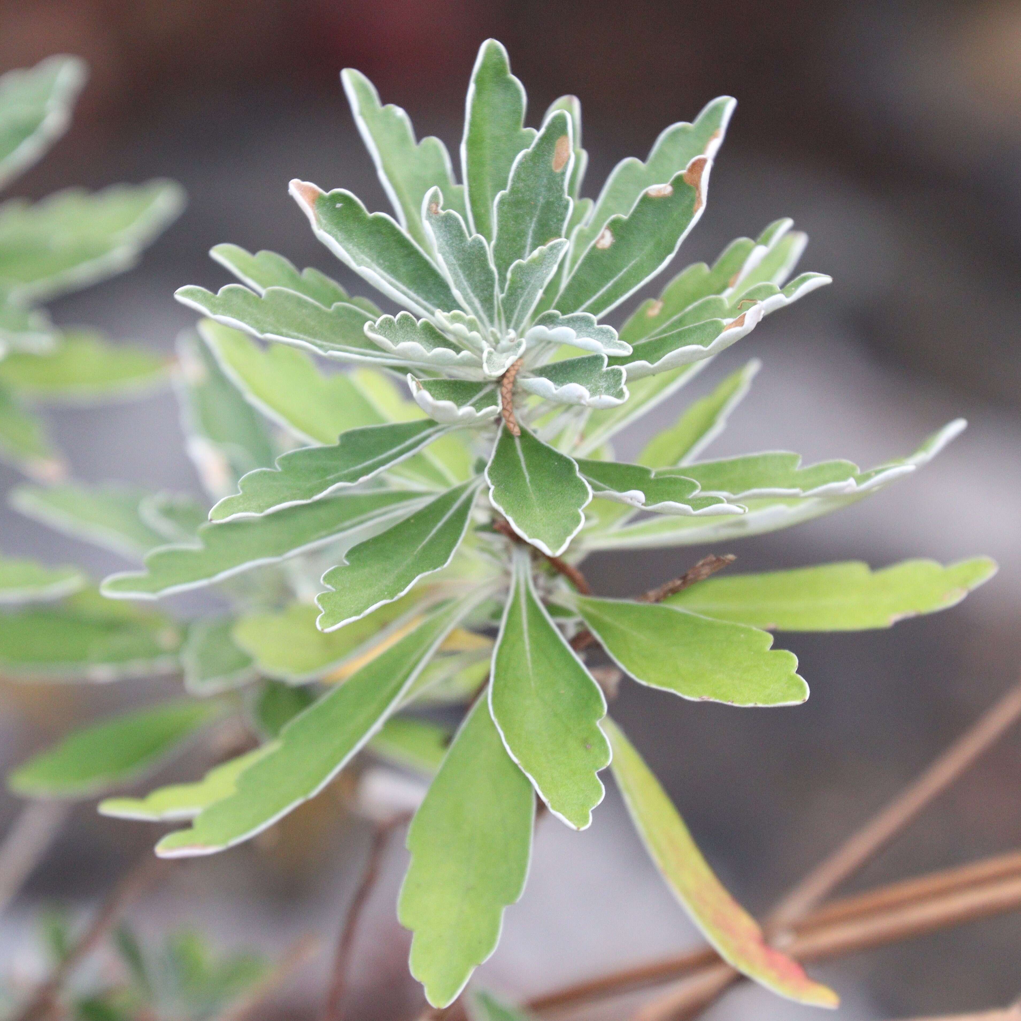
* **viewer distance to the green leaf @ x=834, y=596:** 16.4 centimetres
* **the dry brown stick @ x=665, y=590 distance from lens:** 16.0 centimetres
